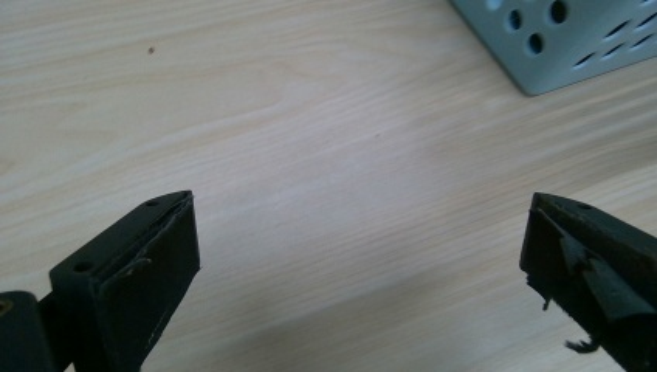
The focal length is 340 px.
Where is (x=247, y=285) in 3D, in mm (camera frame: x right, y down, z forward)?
(-30, 36, 122)

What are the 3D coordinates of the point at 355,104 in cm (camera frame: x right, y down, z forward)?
(1.2, -3.8, 15.6)

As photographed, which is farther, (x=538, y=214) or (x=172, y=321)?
(x=172, y=321)

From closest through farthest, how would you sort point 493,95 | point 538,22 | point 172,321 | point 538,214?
point 538,214
point 172,321
point 538,22
point 493,95

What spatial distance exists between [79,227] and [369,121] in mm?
126

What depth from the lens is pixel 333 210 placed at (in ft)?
0.442

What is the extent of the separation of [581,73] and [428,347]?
5.47 inches

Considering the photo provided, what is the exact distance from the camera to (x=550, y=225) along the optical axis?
0.254 ft

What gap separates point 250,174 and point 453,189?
0.084m

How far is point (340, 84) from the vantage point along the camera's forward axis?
160mm

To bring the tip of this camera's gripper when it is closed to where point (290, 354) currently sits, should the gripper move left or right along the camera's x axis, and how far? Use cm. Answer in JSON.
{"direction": "left", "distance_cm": 2.3}

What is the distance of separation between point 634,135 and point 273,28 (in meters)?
0.179

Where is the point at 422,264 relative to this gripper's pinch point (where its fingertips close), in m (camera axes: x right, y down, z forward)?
(0.026, 0.022, 0.013)

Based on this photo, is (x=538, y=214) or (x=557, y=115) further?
(x=557, y=115)

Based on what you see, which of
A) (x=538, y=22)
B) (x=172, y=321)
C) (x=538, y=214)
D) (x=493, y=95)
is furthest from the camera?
(x=493, y=95)

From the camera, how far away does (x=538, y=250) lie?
82 millimetres

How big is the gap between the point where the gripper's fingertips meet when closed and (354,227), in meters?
0.020

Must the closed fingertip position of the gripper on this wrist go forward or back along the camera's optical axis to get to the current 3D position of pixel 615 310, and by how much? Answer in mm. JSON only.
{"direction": "back", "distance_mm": 53}

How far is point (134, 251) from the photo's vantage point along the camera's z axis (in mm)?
65

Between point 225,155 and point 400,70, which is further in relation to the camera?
point 400,70

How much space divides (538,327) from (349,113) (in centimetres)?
11.1

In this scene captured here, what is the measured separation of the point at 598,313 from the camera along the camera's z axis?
6.6cm

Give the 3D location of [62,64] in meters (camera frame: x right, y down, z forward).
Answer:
(-0.129, -0.059, 0.162)

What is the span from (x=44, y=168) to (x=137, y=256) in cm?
11.2

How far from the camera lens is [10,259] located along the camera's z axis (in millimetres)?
124

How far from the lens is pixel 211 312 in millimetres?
118

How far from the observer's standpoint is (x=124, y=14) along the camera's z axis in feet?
0.577
